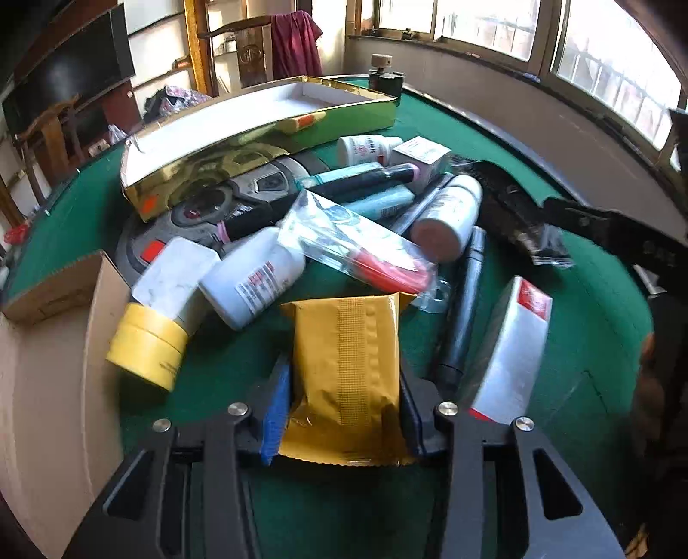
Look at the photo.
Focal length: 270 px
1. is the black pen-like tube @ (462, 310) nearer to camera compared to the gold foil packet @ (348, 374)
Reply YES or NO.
NO
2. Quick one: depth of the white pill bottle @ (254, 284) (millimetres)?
Approximately 116 millimeters
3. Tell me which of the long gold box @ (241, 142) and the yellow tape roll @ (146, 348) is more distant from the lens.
The long gold box
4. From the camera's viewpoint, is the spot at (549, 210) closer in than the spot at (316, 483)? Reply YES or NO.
NO
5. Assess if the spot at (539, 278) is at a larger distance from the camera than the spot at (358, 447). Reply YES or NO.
YES
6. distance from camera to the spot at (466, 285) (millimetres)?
Approximately 142 millimeters
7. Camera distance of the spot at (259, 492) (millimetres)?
Approximately 90 millimeters
